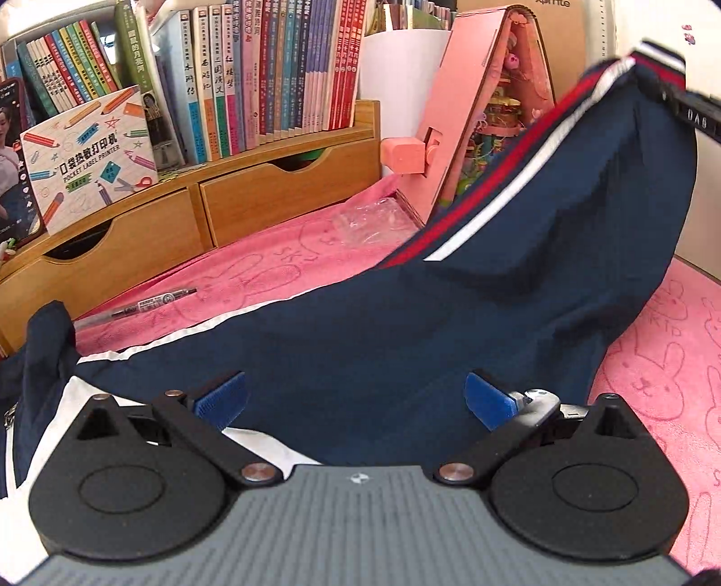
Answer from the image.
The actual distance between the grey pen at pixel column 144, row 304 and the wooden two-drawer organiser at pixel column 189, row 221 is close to 9.0 centimeters.
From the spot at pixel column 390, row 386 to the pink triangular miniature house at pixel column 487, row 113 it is 26.4 centimeters.
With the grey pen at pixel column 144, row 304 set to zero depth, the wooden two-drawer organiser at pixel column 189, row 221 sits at 3.9 centimeters.
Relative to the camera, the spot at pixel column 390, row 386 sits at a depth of 16.7 centimeters.
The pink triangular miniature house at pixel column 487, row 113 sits 27.1 centimeters from the camera.
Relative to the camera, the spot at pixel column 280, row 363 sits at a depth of 17.8 centimeters.
